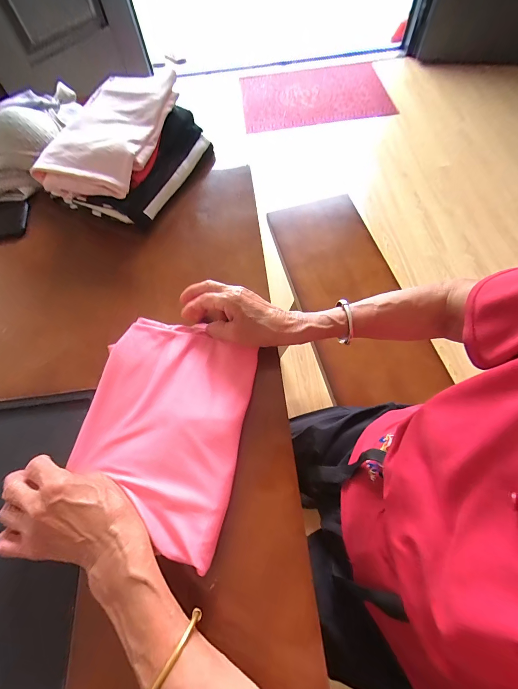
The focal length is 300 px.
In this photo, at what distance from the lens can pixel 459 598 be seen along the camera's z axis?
8.78 inches

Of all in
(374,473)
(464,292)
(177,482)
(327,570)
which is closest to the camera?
(177,482)

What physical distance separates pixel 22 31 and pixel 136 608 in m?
2.27

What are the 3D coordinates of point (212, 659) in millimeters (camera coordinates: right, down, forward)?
(-35, 234, 223)

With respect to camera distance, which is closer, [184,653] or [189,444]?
[184,653]

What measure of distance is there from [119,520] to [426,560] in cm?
27.5

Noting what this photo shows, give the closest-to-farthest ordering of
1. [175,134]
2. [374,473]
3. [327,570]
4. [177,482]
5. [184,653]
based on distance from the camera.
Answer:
[184,653], [177,482], [374,473], [327,570], [175,134]

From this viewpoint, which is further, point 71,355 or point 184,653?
point 71,355

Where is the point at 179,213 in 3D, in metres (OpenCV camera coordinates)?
(-0.133, -0.220, 0.500)

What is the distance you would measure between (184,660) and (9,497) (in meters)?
0.20

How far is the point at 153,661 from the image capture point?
0.21m

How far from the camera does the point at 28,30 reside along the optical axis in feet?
4.58

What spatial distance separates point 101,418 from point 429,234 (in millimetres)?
1394

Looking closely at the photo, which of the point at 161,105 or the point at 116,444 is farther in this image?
the point at 161,105

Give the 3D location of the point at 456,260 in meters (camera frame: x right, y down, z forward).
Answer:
(0.823, -0.351, 1.244)

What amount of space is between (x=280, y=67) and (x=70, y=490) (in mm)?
2720

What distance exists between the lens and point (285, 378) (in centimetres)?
104.7

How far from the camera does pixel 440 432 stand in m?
0.28

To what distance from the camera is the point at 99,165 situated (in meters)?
0.44

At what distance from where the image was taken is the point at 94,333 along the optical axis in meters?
0.41

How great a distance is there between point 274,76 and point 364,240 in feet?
6.76

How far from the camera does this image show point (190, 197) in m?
0.51

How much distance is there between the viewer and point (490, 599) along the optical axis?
20.4cm
